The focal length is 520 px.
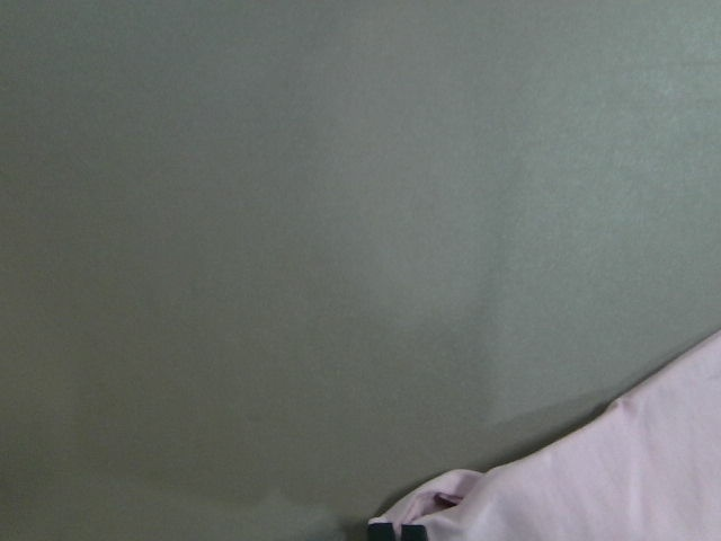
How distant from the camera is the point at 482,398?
0.563 feet

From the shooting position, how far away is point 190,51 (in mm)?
170

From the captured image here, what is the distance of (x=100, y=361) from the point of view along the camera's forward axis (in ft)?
0.521

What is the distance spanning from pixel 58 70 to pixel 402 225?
0.393ft

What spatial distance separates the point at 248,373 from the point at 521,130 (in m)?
0.122

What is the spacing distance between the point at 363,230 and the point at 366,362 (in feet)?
0.140

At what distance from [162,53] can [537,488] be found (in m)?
0.185

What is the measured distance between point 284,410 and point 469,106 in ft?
0.386

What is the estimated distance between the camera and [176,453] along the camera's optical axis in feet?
0.521

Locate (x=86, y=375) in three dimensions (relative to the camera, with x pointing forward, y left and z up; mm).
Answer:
(158, 83, -31)

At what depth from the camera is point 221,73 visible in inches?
6.70

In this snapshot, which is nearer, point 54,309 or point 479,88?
point 54,309

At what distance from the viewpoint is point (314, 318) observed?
167 millimetres

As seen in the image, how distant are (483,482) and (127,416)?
0.112 meters

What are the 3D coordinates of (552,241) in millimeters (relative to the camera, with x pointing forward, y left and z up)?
(179, -65, 11)

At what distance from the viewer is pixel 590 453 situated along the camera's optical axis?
0.567 ft

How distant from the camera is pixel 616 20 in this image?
187 mm

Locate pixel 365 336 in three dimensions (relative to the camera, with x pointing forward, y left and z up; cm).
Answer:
(16.9, -0.1, -2.0)

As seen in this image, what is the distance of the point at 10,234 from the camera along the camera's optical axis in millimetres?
159
